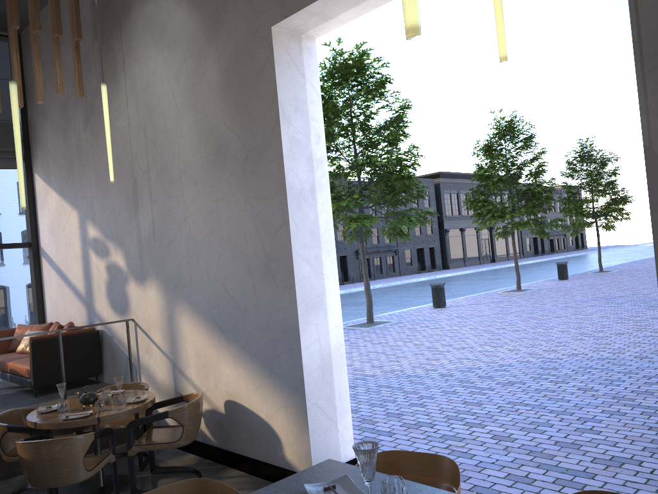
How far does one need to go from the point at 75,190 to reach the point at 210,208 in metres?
3.37

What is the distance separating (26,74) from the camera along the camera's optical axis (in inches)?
355

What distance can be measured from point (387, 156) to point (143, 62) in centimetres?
937

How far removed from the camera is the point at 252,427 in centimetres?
515

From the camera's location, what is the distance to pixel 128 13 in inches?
253

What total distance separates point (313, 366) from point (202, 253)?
1701 millimetres

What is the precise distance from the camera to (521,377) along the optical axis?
26.4ft

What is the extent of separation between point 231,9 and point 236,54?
0.40 meters

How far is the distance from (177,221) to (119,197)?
1.38 metres

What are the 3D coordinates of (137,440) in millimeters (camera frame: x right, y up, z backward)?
(-1714, -1731, -5109)

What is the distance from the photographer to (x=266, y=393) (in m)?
4.97

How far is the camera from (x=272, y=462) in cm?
497

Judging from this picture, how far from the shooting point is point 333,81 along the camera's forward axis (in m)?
14.4

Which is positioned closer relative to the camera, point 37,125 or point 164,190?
point 164,190

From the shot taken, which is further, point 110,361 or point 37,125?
point 37,125

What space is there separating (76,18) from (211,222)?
345cm

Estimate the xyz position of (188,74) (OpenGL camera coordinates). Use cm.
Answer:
(-138, 169, -559)

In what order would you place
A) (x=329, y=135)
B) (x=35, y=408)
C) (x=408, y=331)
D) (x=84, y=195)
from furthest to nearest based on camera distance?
1. (x=329, y=135)
2. (x=408, y=331)
3. (x=84, y=195)
4. (x=35, y=408)

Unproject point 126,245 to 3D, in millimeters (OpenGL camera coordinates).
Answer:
(-2418, 19, -6798)

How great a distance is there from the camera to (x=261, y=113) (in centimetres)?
481

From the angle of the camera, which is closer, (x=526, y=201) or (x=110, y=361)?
(x=110, y=361)

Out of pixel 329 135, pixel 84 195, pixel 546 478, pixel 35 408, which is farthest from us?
pixel 329 135

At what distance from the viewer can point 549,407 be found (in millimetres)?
6542
